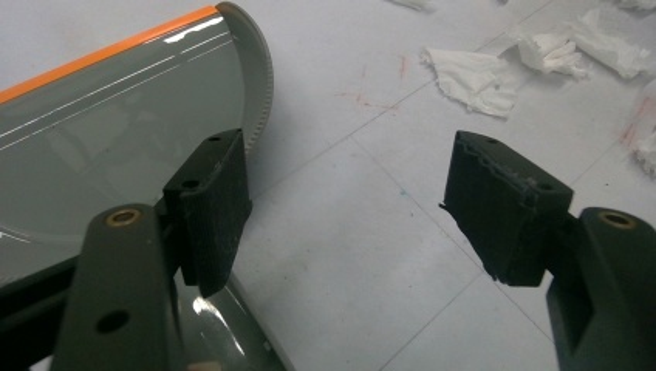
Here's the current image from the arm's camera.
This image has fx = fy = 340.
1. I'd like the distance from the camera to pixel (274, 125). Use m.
0.184 meters
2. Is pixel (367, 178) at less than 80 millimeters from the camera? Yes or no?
no
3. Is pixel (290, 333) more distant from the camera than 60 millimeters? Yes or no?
yes
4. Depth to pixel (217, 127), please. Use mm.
183 millimeters
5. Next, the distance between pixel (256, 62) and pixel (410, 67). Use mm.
92 millimeters
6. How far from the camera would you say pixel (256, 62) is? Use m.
0.185 meters
